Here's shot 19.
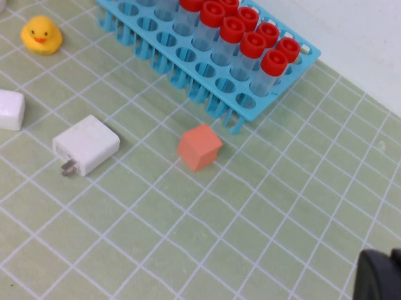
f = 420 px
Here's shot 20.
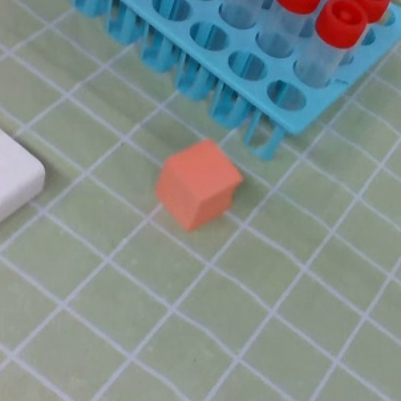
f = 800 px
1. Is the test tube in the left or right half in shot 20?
right
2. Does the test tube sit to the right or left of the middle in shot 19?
right
